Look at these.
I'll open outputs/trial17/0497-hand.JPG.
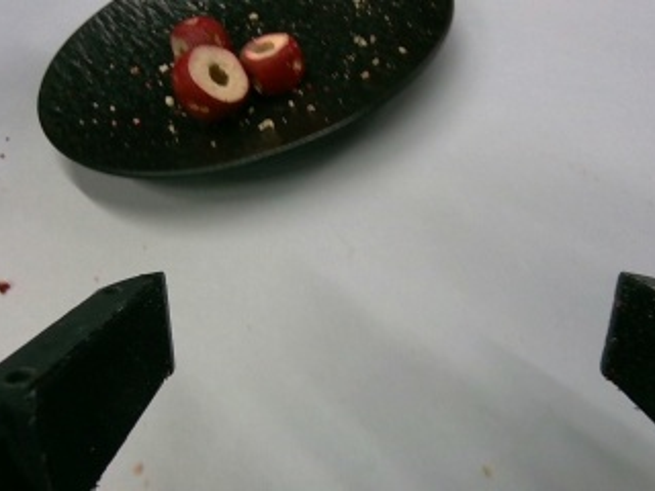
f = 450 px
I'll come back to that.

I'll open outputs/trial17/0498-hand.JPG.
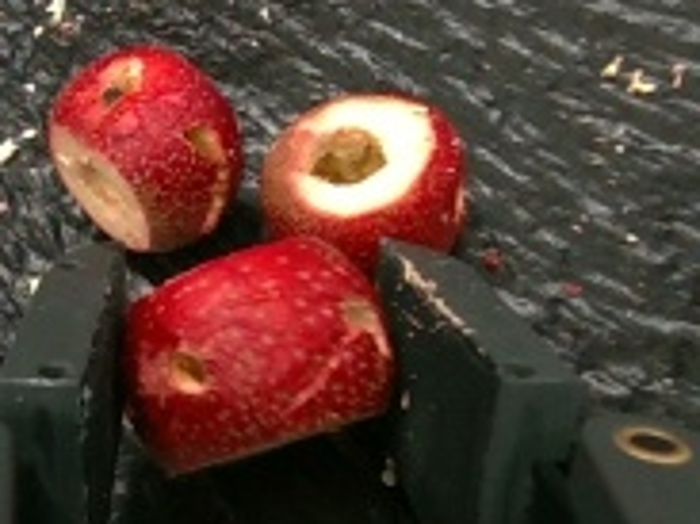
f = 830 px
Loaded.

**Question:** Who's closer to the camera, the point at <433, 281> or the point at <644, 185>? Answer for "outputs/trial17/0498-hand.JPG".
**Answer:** the point at <433, 281>

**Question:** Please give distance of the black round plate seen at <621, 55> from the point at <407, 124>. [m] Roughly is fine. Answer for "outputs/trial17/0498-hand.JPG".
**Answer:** roughly 0.05 m

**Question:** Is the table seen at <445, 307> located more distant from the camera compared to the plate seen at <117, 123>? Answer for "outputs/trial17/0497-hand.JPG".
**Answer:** no

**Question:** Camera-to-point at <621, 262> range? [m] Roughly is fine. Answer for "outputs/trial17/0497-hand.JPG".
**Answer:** roughly 0.13 m

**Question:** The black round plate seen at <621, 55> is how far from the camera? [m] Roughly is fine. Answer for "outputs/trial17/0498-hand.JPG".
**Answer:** roughly 0.14 m

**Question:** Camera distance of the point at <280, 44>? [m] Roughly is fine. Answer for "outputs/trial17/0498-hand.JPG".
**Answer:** roughly 0.15 m

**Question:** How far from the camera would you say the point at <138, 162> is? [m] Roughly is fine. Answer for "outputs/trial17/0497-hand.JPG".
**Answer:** roughly 0.18 m

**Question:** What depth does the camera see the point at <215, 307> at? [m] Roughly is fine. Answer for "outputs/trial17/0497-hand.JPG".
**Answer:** roughly 0.16 m

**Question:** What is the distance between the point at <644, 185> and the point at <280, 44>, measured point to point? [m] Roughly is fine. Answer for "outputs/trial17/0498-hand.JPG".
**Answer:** roughly 0.07 m

